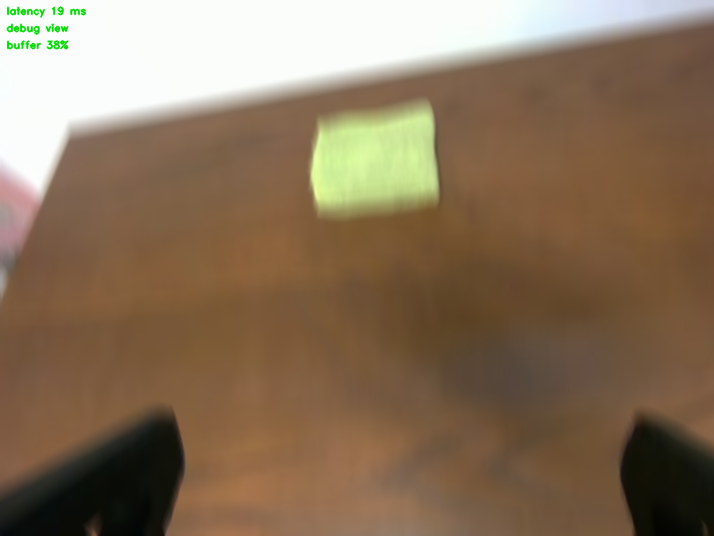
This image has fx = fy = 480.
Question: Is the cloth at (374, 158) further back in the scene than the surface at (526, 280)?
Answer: Yes.

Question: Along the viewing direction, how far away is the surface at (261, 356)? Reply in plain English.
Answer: Around 20.8 inches.

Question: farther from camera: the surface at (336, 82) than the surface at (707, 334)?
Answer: Yes.

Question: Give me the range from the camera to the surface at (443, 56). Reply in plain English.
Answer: Around 29.2 inches.

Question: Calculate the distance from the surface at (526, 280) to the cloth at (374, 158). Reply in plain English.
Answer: Roughly 9.5 inches.

